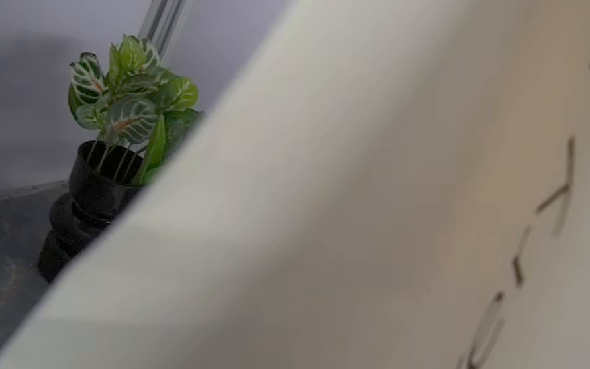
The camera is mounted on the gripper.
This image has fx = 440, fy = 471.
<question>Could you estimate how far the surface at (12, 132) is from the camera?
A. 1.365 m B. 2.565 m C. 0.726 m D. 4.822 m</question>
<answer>C.</answer>
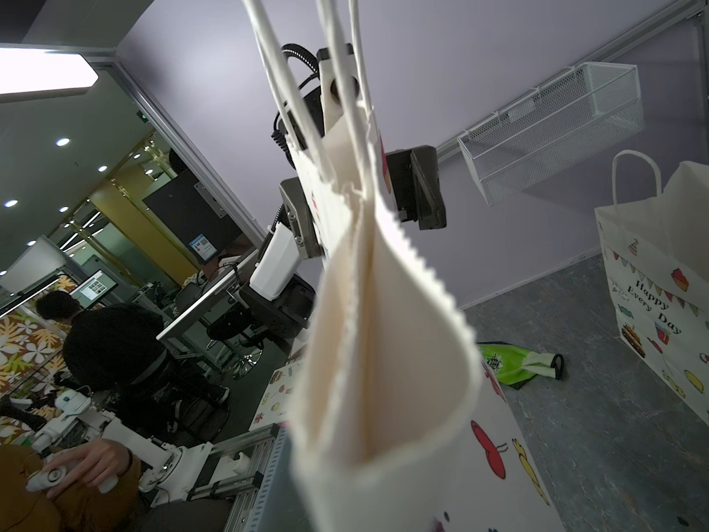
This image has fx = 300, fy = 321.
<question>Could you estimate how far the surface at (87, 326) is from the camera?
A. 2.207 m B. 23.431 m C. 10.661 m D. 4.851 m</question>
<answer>A.</answer>
